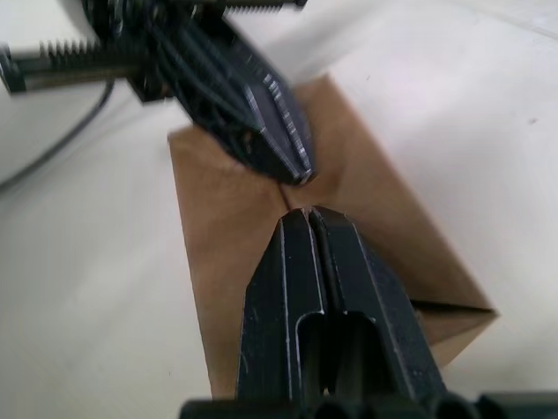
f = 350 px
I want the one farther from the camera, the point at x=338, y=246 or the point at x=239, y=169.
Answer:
the point at x=239, y=169
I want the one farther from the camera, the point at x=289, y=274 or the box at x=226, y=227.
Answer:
the box at x=226, y=227
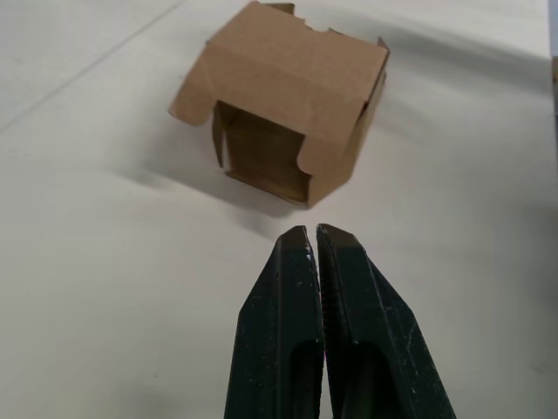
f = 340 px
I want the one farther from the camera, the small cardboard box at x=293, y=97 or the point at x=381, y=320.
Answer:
the small cardboard box at x=293, y=97
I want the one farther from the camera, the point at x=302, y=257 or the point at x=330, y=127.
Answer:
the point at x=330, y=127
